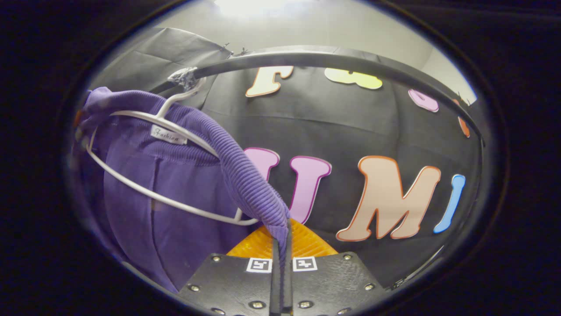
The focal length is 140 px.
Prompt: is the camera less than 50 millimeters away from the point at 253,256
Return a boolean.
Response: False

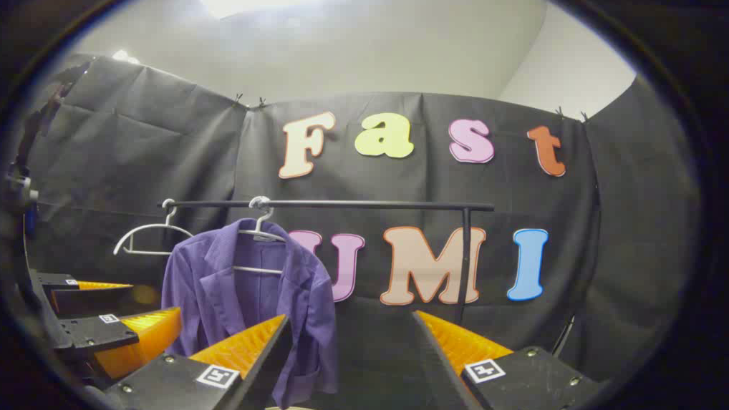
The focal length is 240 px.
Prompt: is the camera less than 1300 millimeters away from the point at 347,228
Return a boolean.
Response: True

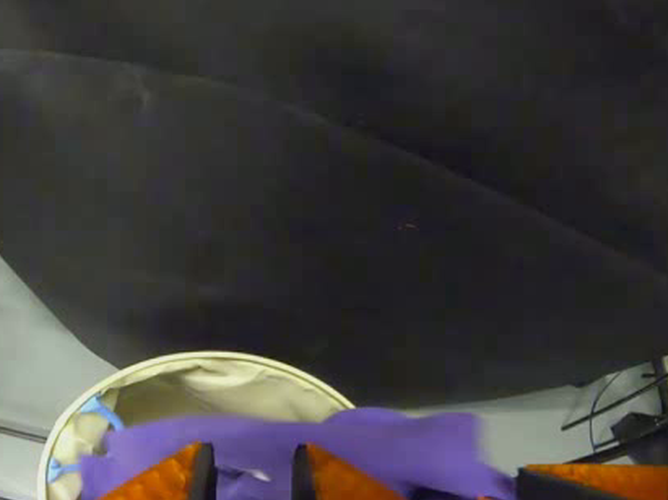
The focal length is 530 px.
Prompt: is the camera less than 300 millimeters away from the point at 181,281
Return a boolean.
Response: False

